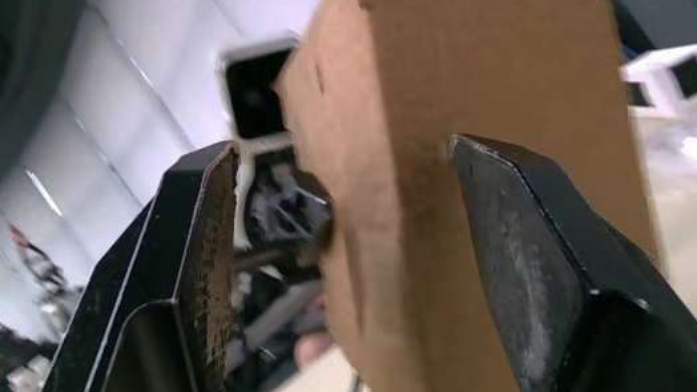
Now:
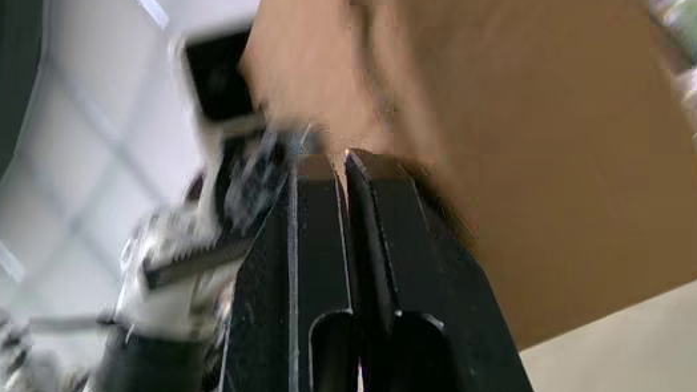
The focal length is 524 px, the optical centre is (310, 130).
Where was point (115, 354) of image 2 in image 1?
hidden
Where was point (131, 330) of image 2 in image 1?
hidden
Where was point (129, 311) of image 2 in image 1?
hidden
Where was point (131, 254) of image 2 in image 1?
hidden
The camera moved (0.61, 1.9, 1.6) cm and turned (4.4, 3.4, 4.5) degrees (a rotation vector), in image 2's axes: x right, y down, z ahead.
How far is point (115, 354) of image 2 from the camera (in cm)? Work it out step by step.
Same point in image 1: hidden, so can't triangulate
Depth ≈ 26.8 cm
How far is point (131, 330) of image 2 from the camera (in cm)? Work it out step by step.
Same point in image 1: hidden, so can't triangulate
Depth ≈ 26.6 cm
